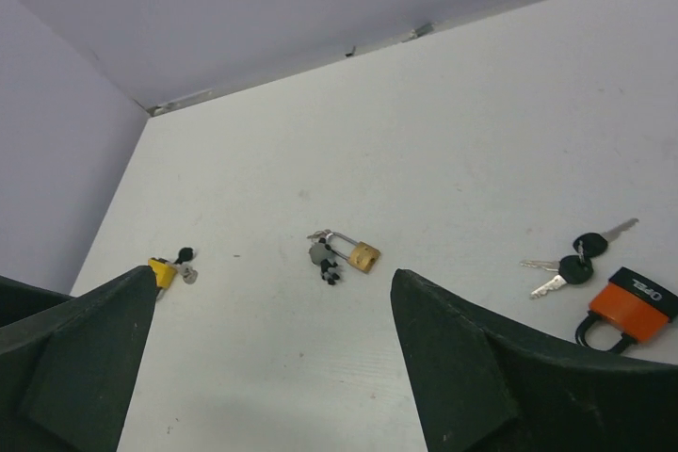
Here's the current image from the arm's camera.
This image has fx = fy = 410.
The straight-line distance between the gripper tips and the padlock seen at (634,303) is 31.8 cm.
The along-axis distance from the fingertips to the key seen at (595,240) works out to 13.6 cm.
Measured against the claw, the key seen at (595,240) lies right.
